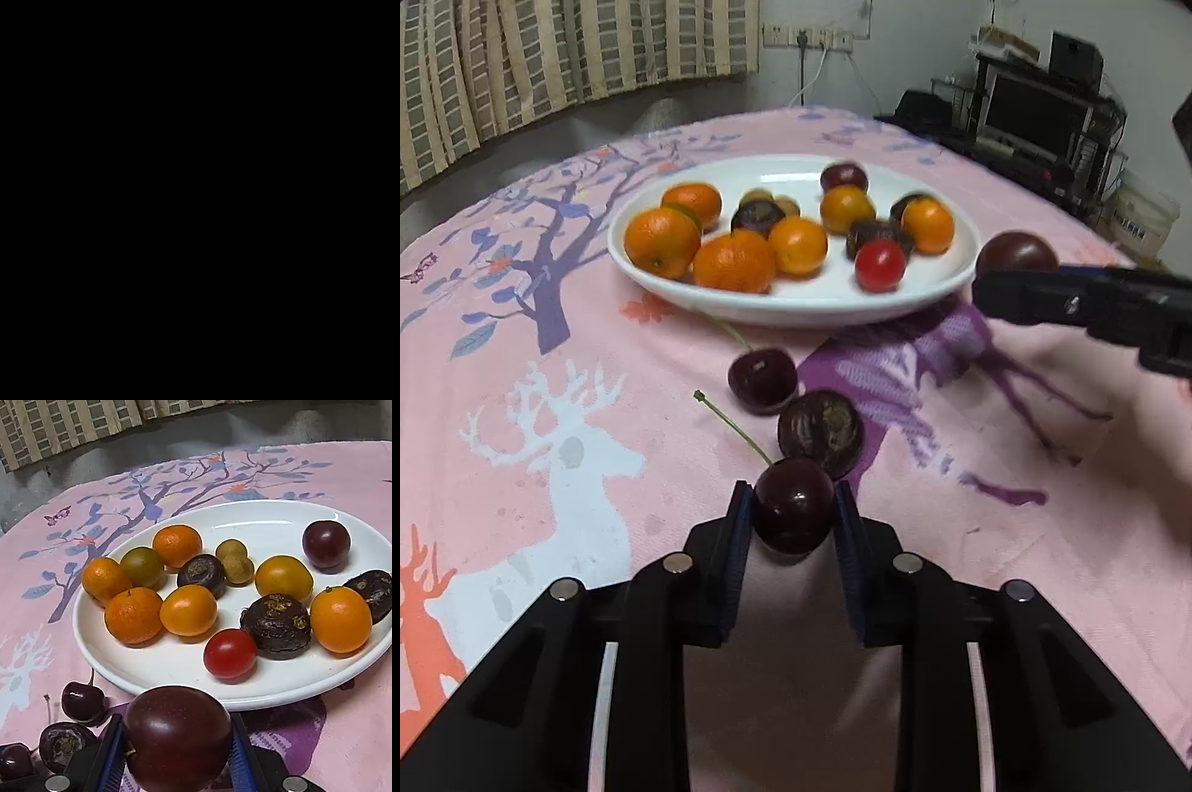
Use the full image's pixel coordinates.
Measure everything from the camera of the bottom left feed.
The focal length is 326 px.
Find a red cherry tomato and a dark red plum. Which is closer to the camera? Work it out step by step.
Red cherry tomato: at (230, 653), depth ≈ 17.9 cm
Dark red plum: at (177, 741), depth ≈ 9.5 cm
Compare the depths: 9.5 < 17.9
Closer: dark red plum
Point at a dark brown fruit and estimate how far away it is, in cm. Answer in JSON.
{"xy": [64, 744], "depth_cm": 17.6}
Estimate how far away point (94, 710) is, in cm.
20.0
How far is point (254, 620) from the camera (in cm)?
19.4
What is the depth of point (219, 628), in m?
0.23
